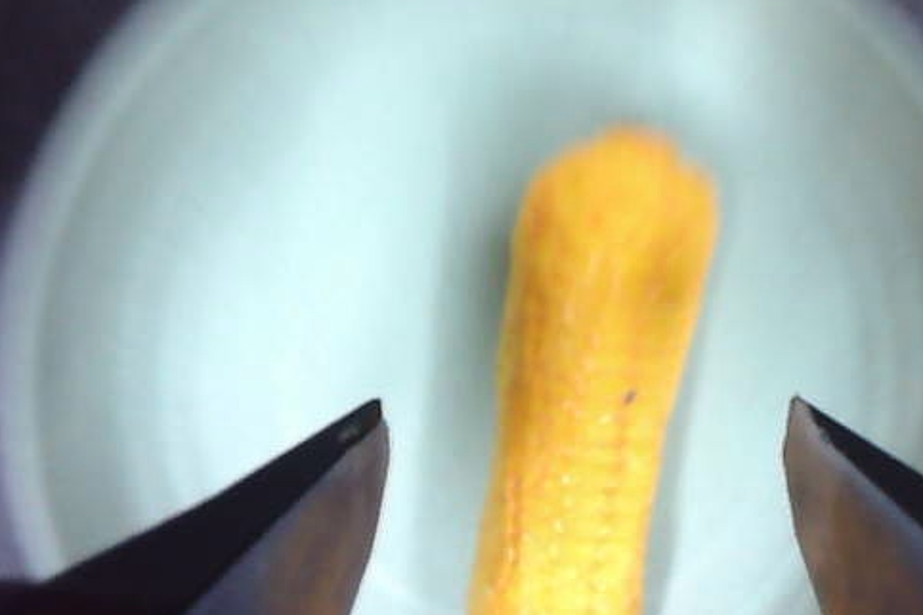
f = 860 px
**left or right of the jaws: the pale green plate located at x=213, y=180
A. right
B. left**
B.

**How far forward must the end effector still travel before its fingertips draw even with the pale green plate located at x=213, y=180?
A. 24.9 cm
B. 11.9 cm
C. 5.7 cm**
C.

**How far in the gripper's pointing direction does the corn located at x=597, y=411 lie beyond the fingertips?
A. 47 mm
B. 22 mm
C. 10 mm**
B.

